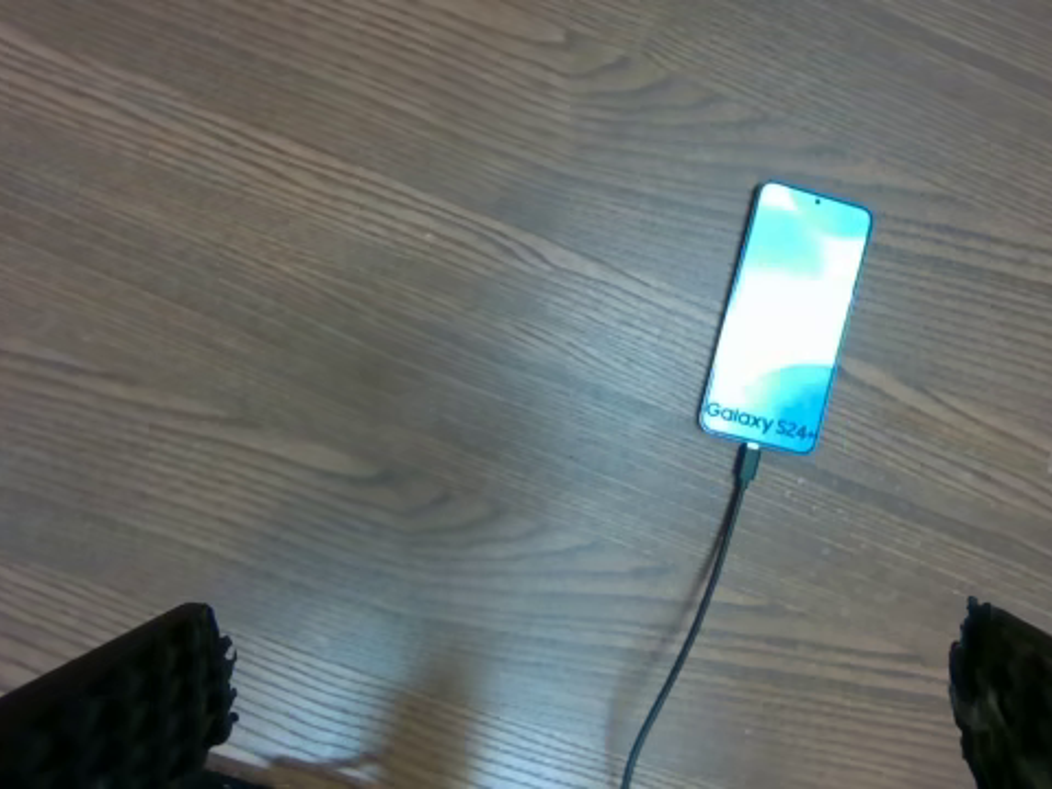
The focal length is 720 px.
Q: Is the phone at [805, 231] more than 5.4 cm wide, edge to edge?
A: Yep
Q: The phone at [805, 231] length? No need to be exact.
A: That's around 15 cm.
